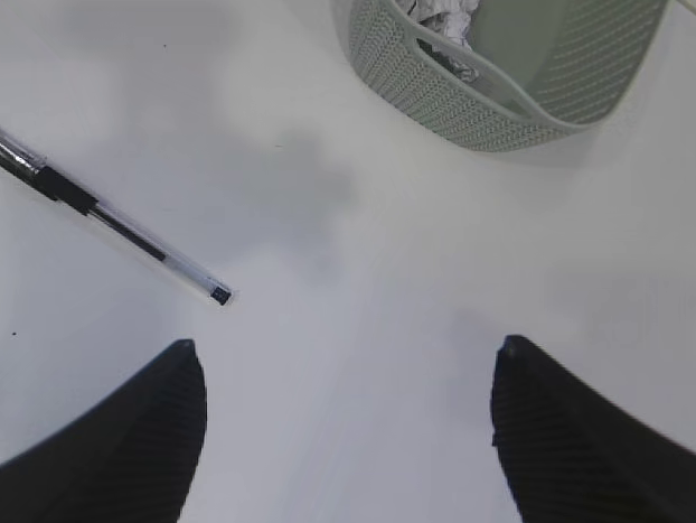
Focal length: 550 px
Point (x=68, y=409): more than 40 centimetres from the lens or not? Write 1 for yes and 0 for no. 0
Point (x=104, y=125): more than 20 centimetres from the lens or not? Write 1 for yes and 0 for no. 1
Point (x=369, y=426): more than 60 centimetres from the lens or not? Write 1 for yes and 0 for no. 0
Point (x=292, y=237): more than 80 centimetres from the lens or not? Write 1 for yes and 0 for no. 0
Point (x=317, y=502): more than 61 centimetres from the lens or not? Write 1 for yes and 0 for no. 0
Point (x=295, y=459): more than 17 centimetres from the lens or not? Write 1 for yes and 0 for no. 1
